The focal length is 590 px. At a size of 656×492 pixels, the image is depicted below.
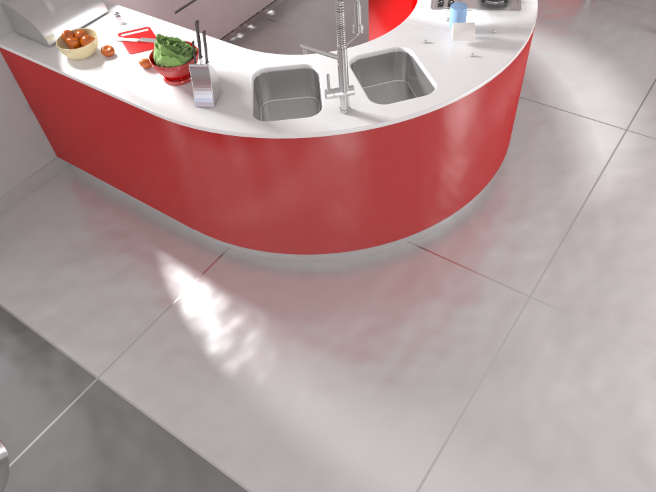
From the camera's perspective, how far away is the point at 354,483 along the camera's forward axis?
2389mm

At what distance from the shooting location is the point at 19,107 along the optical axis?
11.1 ft

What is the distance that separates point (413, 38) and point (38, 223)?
7.80 ft

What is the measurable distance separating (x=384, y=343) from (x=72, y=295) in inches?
65.3

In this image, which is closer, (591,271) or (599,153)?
(591,271)

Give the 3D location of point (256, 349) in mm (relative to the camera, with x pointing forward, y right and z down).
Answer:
(2827, -344, 497)

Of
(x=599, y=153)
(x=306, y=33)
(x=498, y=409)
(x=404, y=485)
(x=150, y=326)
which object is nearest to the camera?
(x=404, y=485)

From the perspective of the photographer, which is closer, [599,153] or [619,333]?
[619,333]

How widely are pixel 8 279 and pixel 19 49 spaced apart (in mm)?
1226

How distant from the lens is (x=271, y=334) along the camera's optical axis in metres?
2.88

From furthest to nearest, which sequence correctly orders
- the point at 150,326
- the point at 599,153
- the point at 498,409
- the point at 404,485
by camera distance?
the point at 599,153 → the point at 150,326 → the point at 498,409 → the point at 404,485

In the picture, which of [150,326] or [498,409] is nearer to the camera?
[498,409]

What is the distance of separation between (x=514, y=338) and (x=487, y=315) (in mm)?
166

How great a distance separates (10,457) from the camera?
255 cm

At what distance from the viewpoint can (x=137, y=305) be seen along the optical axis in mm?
3044

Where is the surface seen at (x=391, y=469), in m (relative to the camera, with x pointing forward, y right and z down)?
(2.42, 0.26, 0.91)

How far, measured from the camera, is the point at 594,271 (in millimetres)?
3000

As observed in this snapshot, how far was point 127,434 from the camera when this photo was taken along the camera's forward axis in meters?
2.59

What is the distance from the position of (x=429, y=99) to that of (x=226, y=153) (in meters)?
0.92

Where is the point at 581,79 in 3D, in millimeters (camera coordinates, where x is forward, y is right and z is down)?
(4050, 1729, -1134)

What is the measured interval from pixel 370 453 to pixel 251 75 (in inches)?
70.0

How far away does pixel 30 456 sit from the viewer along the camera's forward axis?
8.37ft

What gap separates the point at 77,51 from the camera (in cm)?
289
